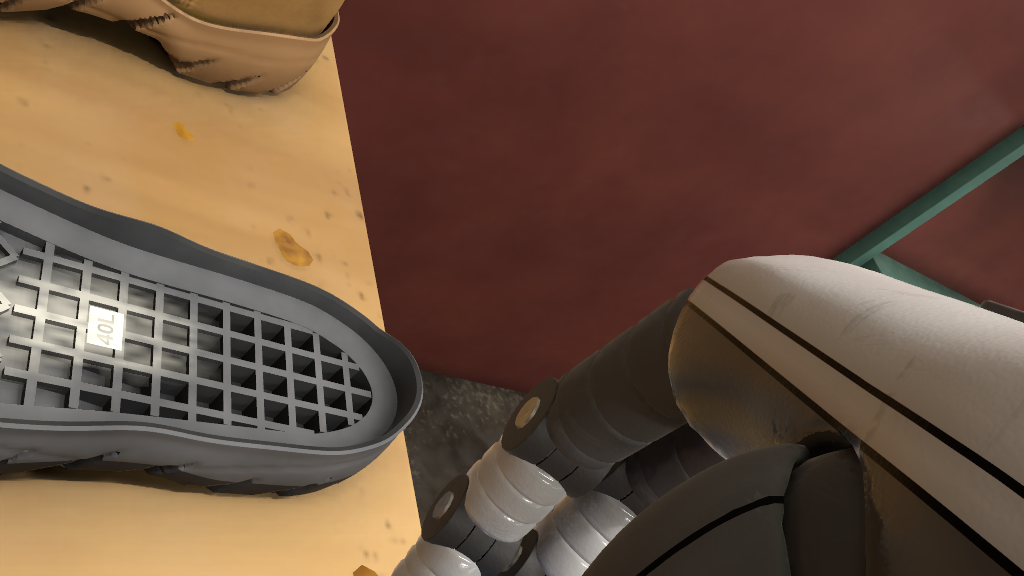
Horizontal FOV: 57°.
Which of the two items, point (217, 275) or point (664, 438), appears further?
point (217, 275)

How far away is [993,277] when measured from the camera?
1.963m

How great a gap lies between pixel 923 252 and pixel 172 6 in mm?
1667

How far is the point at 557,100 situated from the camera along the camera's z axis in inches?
49.38

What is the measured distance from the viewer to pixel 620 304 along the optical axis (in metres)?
1.711

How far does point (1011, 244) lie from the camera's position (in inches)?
73.43

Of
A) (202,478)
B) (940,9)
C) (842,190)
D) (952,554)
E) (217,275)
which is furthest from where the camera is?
(842,190)

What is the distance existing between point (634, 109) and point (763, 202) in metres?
0.367

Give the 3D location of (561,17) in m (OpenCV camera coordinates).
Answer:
(0.060, -0.328, 1.142)

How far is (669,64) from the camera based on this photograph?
124.8 cm

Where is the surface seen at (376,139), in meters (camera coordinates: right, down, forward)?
(-0.178, -0.195, 1.236)

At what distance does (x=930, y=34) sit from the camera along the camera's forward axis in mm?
1317

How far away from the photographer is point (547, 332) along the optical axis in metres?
1.732

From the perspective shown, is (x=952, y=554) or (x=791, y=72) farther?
(x=791, y=72)

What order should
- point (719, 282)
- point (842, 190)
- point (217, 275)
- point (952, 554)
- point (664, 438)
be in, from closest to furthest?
1. point (952, 554)
2. point (719, 282)
3. point (664, 438)
4. point (217, 275)
5. point (842, 190)

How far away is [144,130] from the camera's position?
0.441 meters

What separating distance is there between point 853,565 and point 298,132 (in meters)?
0.476

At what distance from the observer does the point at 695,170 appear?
1.444 meters

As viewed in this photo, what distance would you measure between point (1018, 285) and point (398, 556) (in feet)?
6.514

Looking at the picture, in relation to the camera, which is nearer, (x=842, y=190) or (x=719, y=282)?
(x=719, y=282)

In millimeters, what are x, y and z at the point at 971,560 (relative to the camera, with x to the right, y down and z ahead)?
(31, 19, 64)

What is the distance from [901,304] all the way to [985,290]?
2.137 m

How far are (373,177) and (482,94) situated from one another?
0.197m
